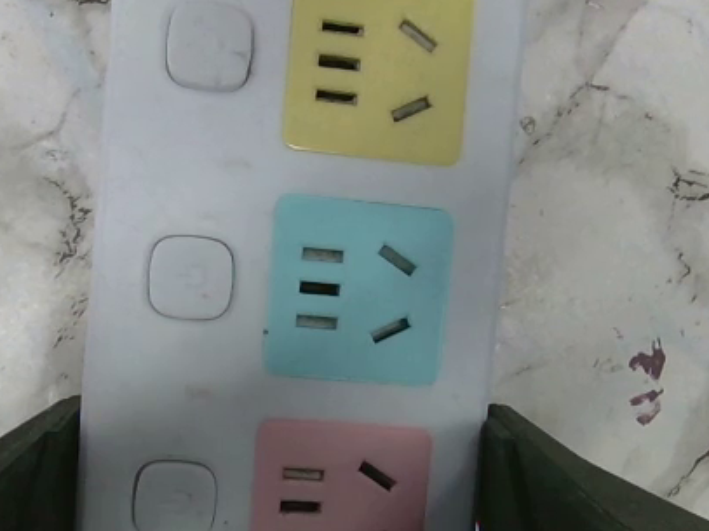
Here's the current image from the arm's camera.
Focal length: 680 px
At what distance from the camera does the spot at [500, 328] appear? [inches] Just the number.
6.7
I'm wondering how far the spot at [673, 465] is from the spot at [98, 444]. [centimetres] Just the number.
14.5
